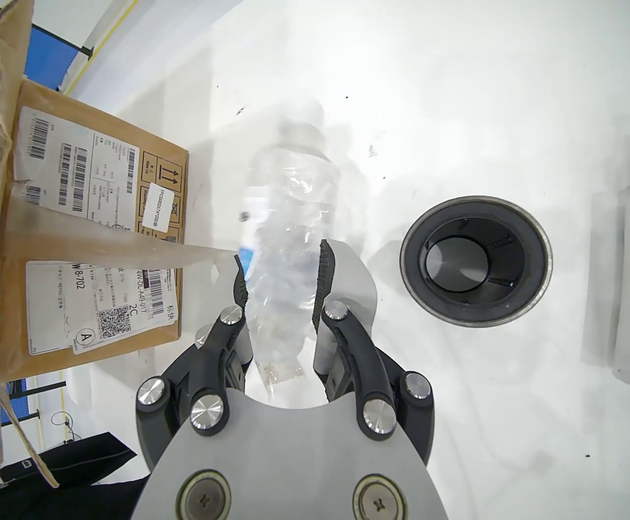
Please report the distance between the lens and the point at [96, 105]. No need to be exact. Spell it out.
Seven feet.
Depth of the point at [103, 52] from the viewer? No need to be exact. Spell it out.
Seven feet.
what is distance of the point at [124, 67] to the camera
No need to be exact. Spell it out.
Six feet.
Which is farther out, the point at [124, 67] or the point at [102, 440]?
The point at [124, 67].
The point at [113, 104] is how far from the point at [124, 67]? No need to be exact. Spell it out.
One foot.
So how far away from us is the point at [135, 58] in this picture? No need to be exact. Spell it out.
Six feet.
Work out how far the point at [113, 104] is from the camera's viewpoint. No need to be exact. Spell it out.
Six feet.
How much distance lies between the point at [96, 105] and the point at [135, 58], point to point? No need to be exact. Spell it out.
Two feet.
